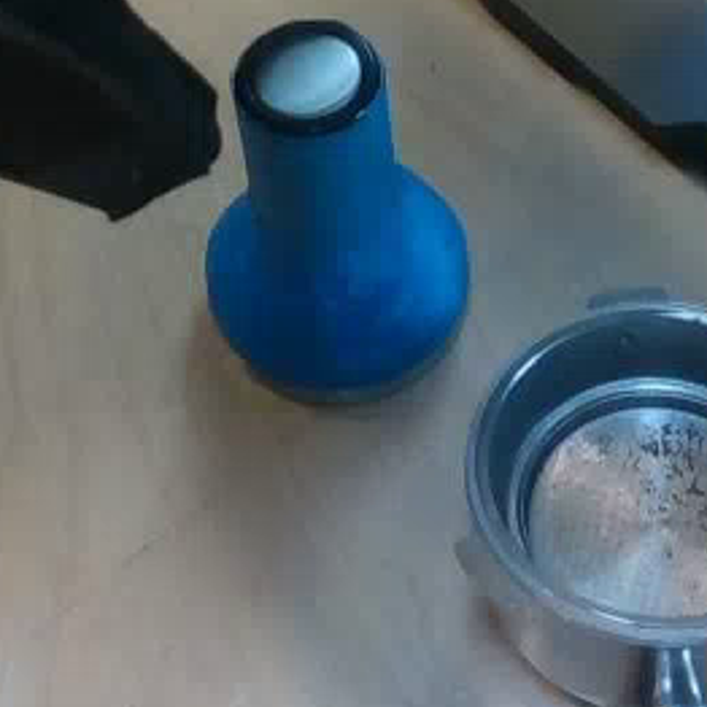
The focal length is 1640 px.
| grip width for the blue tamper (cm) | 4.2 |
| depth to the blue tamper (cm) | 29.1 |
